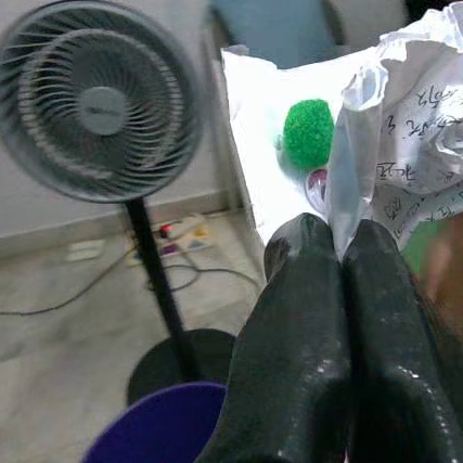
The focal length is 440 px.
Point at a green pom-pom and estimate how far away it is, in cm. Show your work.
Pixel: (309, 126)
Opposite edges: (308, 100), (308, 169)
Apparent size = 169 - 100 = 69 px
Physical size ≈ 1.9 cm
Distance from the camera = focal length · physical size / apparent size = 440 · 1.9 / 69 = 12.1 cm
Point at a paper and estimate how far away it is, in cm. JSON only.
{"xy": [448, 123], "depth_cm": 10.0}
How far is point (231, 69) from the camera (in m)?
0.13
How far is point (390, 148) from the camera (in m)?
0.11
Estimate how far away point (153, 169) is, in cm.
61.8
